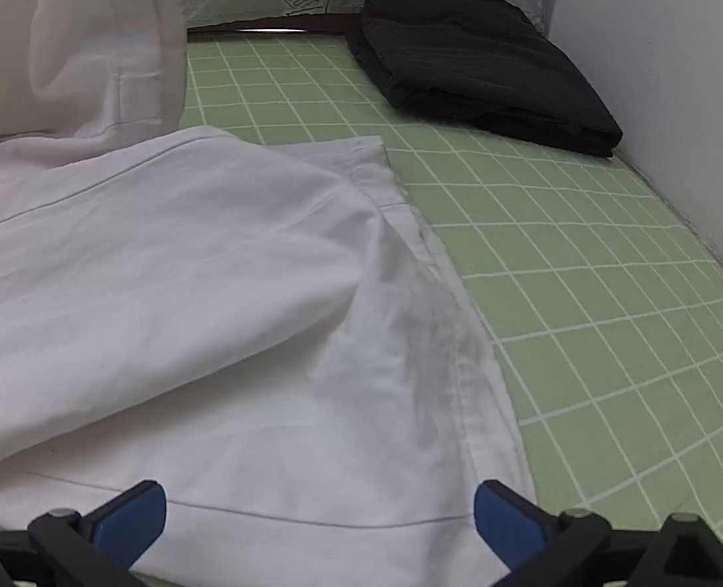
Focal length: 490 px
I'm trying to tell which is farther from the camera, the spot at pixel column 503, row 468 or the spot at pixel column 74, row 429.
That would be the spot at pixel column 503, row 468.

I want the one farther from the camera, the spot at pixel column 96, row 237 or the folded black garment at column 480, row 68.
The folded black garment at column 480, row 68 sits farther back.

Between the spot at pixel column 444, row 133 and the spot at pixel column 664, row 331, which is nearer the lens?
The spot at pixel column 664, row 331 is closer to the camera.

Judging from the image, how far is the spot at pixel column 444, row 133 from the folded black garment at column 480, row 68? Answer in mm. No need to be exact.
approx 92 mm

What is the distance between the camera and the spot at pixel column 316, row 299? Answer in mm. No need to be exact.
205 mm.

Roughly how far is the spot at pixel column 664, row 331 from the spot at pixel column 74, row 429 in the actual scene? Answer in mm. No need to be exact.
Estimated: 344 mm.

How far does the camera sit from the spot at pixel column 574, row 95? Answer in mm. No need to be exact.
Maybe 449 mm.

